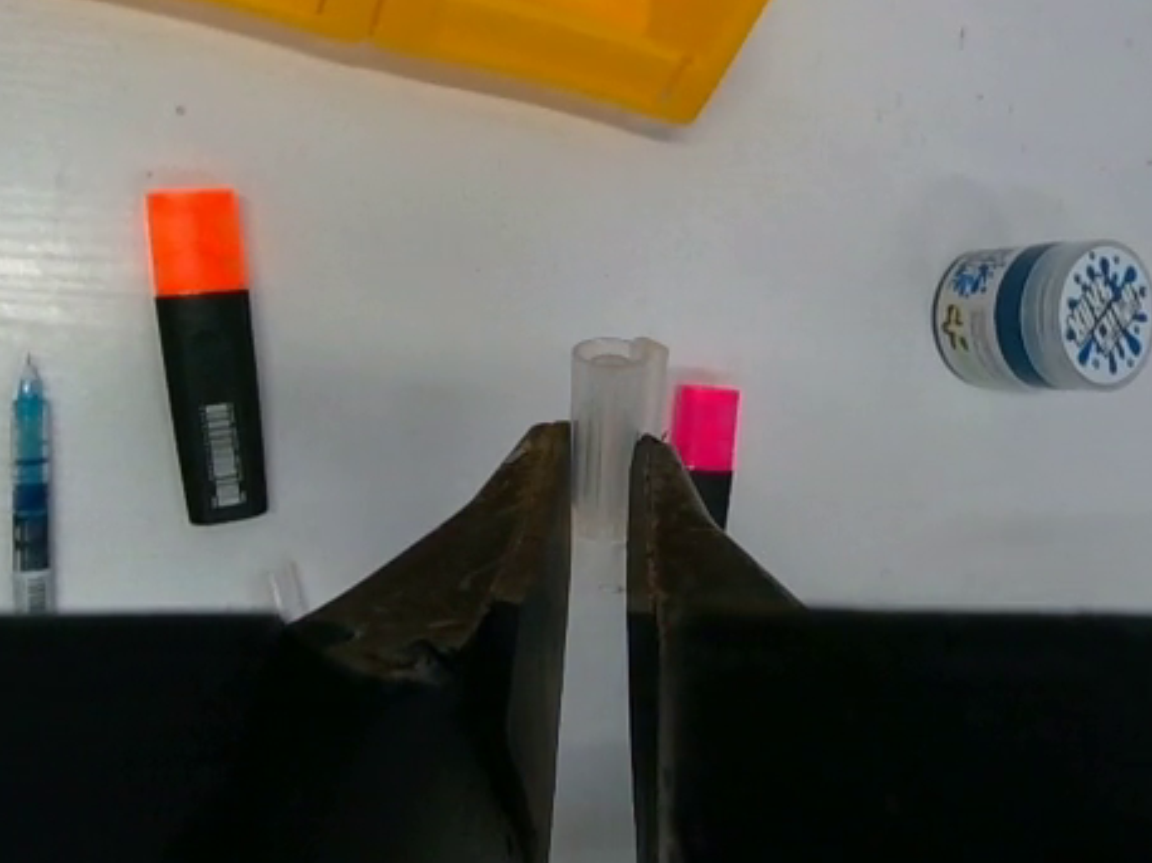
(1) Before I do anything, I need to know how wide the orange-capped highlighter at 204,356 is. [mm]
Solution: 27 millimetres
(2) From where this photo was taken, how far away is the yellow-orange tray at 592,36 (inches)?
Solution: 13.0 inches
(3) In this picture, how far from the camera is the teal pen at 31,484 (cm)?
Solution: 29.0 centimetres
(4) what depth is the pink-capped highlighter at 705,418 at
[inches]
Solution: 15.2 inches
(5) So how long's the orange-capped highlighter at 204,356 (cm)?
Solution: 10.5 centimetres
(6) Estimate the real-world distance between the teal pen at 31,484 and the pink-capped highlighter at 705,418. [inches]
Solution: 8.9 inches
